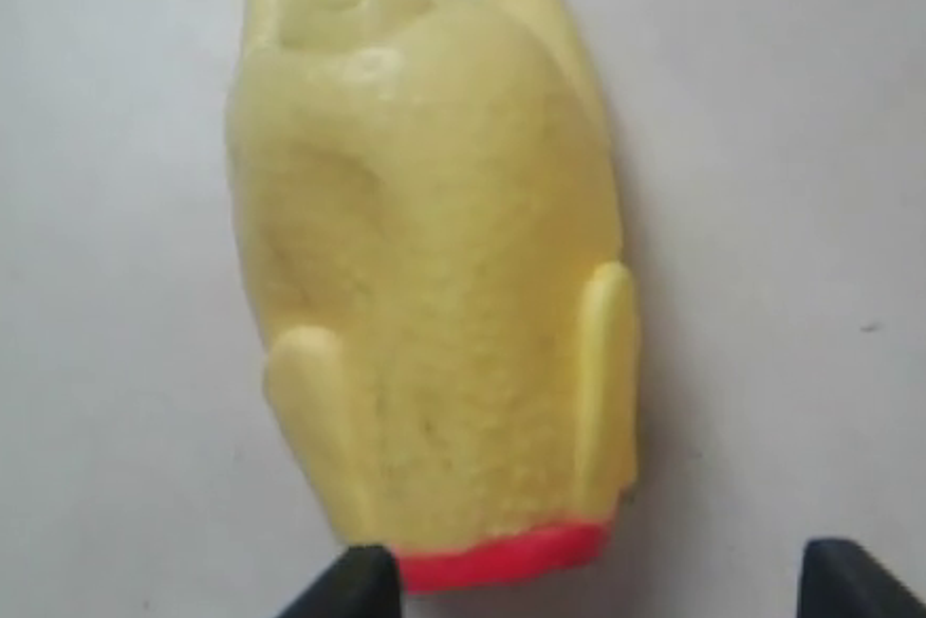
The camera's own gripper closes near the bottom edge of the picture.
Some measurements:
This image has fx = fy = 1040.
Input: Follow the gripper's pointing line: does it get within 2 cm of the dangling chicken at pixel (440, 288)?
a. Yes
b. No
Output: b.
